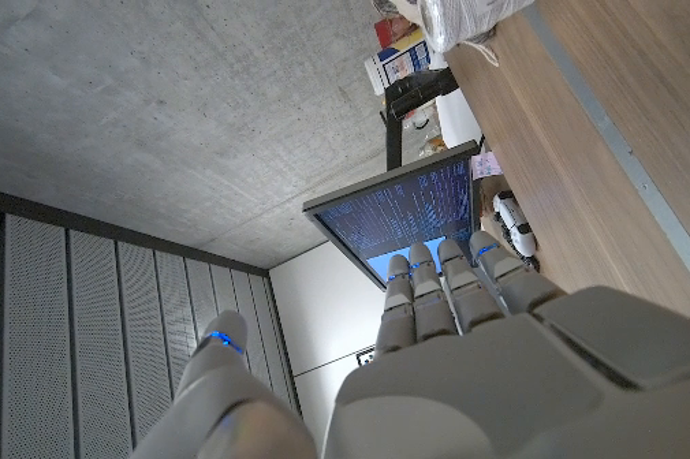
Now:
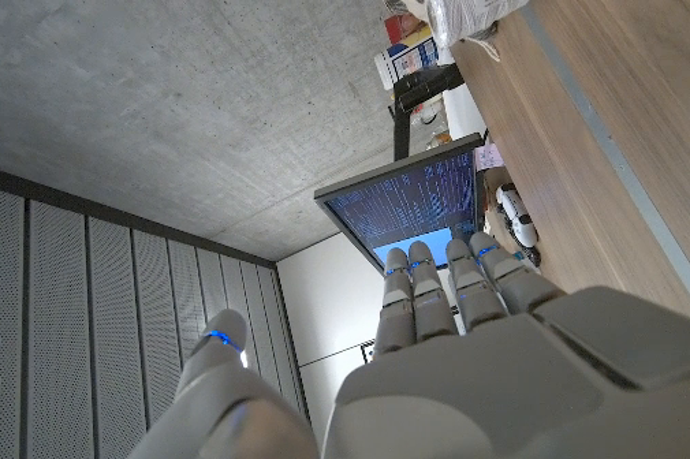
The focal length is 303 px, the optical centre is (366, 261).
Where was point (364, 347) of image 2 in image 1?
[359, 356]
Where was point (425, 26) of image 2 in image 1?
[416, 30]
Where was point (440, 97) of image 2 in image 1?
[433, 102]
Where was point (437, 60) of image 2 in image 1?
[430, 65]
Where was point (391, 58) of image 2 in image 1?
[382, 62]
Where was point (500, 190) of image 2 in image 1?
[497, 198]
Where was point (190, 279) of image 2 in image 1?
[179, 290]
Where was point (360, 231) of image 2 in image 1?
[352, 242]
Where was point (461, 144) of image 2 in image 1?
[457, 152]
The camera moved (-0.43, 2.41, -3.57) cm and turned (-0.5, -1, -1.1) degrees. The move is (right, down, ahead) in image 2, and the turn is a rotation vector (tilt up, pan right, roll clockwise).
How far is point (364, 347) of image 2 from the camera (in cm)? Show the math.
Same point in image 1: (359, 356)
Lens distortion: small, but non-square pixels can throw off triangulation
Depth by eye ≈ 204.6 cm
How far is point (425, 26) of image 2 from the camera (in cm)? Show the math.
Same point in image 1: (416, 30)
Lens distortion: small, but non-square pixels can throw off triangulation
Depth by eye ≈ 102.8 cm
